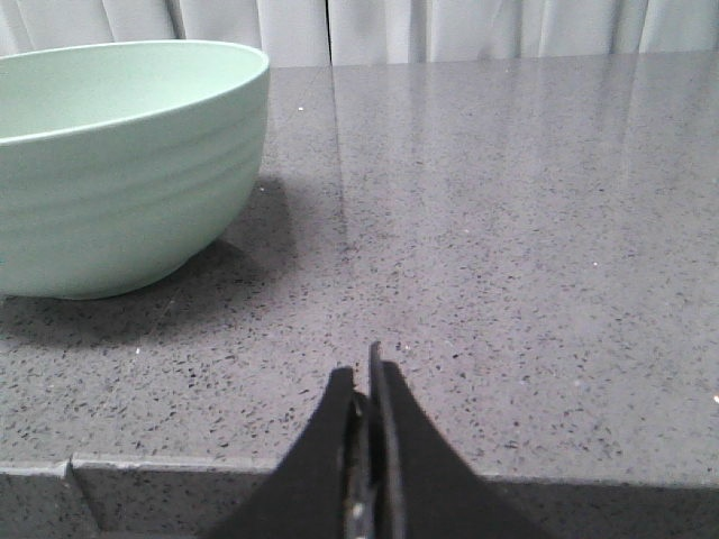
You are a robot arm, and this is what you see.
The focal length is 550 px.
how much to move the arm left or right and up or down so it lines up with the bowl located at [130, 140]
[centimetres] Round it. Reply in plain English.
In the plane perpendicular to the gripper's axis, the tool must move to align with the bowl by 8 centimeters to the left and 4 centimeters up.
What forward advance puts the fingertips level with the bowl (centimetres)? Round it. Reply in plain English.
Along the gripper's pointing direction, the bowl lies ahead of the fingertips by 10 centimeters.
